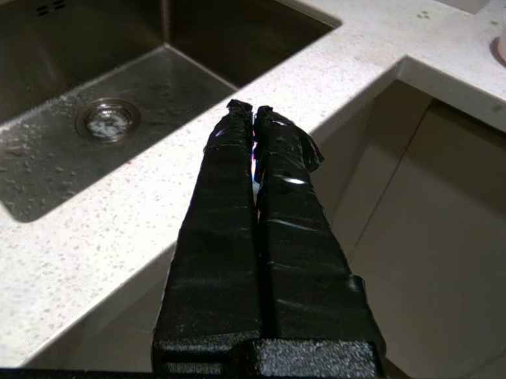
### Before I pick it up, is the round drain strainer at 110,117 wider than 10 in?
No.

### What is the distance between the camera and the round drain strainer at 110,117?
77.0 cm.

